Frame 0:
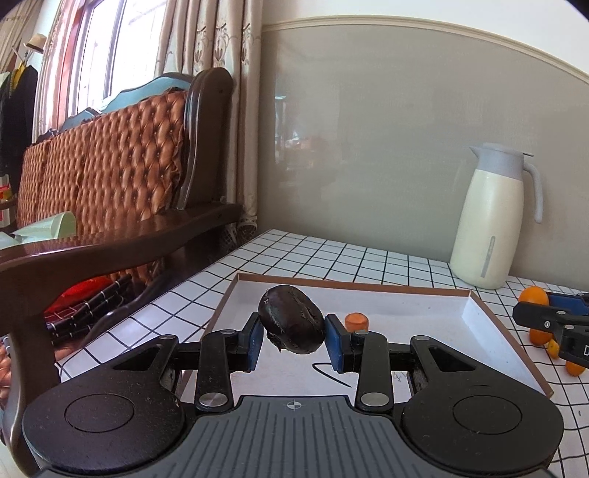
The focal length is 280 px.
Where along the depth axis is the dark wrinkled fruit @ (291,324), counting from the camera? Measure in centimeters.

around 12.9 cm

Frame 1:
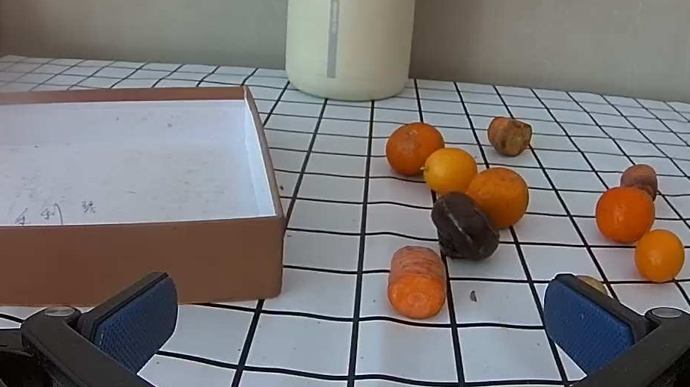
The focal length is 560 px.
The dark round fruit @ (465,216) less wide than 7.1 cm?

yes

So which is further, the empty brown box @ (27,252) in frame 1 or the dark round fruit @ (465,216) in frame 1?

the dark round fruit

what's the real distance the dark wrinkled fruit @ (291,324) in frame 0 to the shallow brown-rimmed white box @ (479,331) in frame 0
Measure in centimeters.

around 30.7 cm

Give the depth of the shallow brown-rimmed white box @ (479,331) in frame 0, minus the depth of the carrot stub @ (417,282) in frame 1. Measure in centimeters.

4.3 cm

